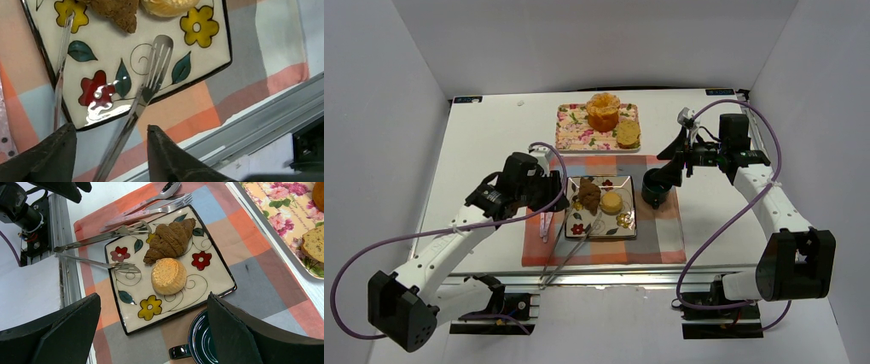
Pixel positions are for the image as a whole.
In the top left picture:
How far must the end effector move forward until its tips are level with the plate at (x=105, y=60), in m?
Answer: 0.129 m
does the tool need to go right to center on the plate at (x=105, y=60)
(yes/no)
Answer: no
